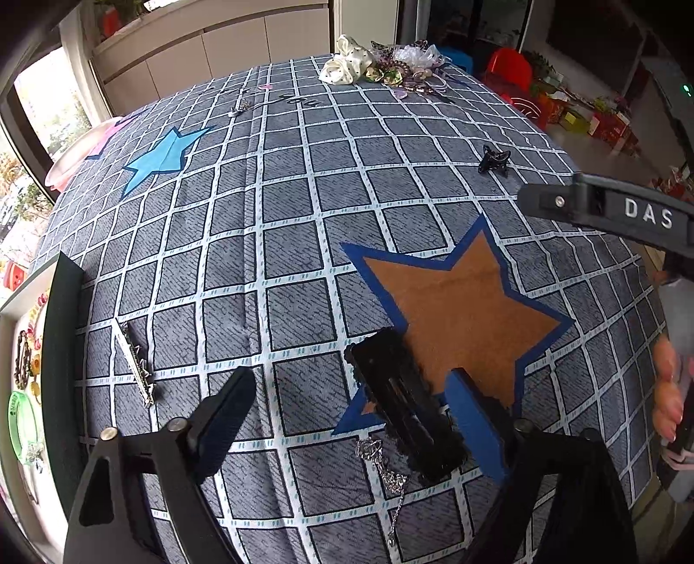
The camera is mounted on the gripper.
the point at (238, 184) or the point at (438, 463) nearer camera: the point at (438, 463)
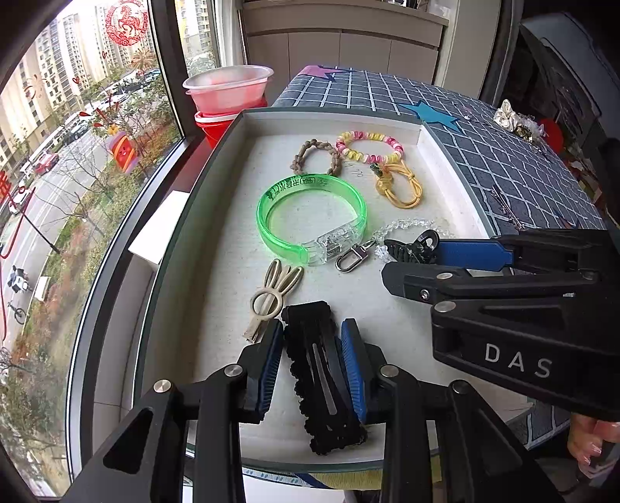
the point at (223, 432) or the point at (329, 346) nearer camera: the point at (223, 432)
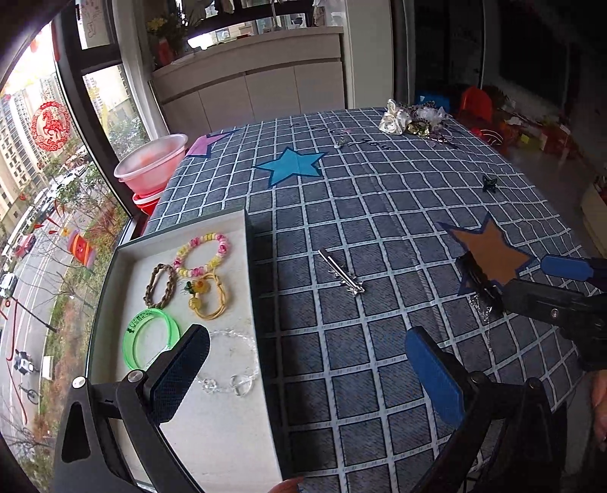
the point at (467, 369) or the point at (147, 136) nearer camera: the point at (467, 369)
